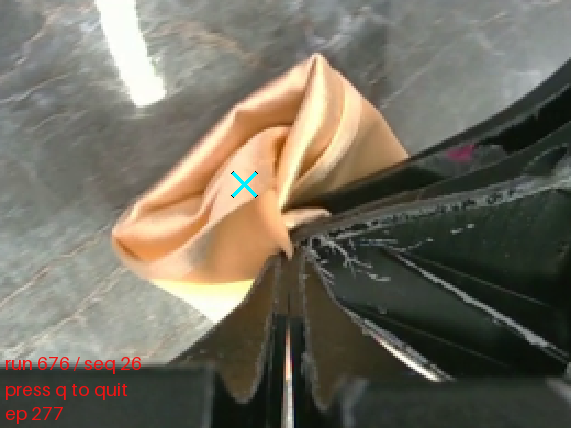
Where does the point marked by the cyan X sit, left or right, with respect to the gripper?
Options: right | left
left
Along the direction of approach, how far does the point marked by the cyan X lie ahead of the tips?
1 centimetre
